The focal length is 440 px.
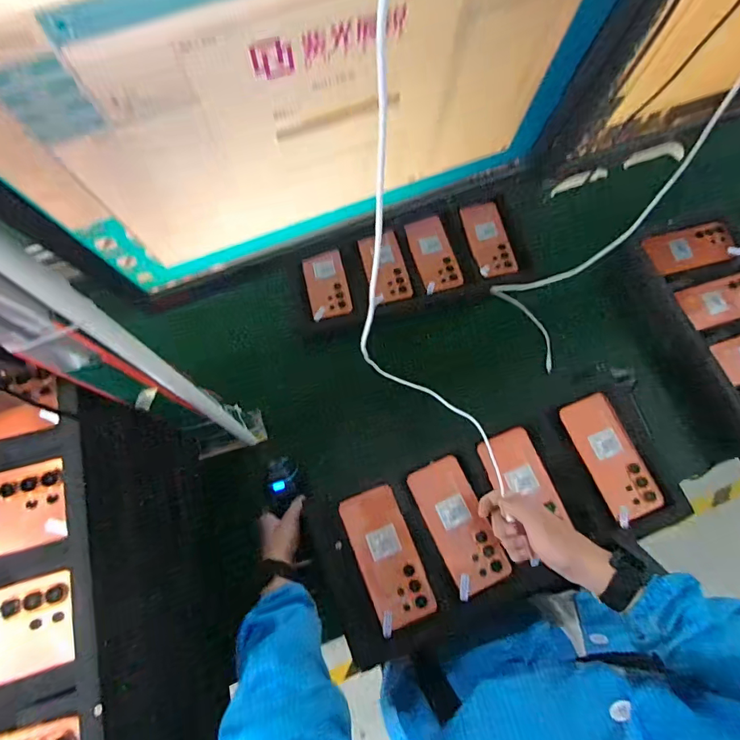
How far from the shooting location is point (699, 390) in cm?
76.6

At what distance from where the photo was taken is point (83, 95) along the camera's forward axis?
0.601 ft

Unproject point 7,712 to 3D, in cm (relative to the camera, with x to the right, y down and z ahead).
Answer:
(-31.7, 29.9, 38.4)

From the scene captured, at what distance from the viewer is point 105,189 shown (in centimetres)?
23.6

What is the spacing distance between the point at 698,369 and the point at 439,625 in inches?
24.38

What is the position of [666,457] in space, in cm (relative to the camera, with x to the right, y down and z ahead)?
(52.2, 15.3, 77.2)

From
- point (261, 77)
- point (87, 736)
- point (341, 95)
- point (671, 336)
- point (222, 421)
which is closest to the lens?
point (261, 77)

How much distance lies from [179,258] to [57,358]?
0.143 meters

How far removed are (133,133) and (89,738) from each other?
0.469 m

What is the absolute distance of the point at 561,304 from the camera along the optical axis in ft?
2.754

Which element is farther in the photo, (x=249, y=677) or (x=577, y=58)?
(x=249, y=677)

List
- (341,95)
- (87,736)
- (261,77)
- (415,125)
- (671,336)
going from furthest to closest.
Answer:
(671,336)
(87,736)
(415,125)
(341,95)
(261,77)

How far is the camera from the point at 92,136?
8.02 inches

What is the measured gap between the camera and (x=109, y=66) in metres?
0.178

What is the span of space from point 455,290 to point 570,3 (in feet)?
2.063

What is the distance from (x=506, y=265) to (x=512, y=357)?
0.605ft

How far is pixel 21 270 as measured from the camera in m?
0.289

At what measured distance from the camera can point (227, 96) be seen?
0.213 meters

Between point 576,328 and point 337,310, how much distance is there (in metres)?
0.461

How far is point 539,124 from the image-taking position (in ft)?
1.116

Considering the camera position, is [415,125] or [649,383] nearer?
[415,125]

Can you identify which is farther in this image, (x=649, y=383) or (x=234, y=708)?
(x=649, y=383)

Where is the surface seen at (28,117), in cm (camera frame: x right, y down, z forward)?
(-14.4, -10.7, 18.5)
